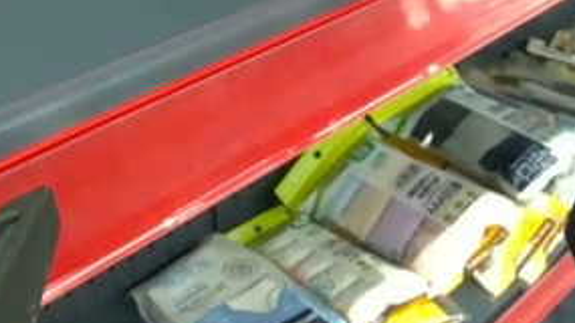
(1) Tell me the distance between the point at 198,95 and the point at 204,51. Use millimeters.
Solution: Straight line: 15 mm.
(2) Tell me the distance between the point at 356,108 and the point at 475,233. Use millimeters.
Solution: Straight line: 462 mm.
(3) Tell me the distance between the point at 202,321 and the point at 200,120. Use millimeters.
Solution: Straight line: 422 mm.
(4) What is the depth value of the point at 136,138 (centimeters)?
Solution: Close to 20.0 cm.
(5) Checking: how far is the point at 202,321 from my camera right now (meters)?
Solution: Approximately 0.602 m.
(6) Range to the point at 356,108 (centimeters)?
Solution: Somewhere near 26.2 cm.
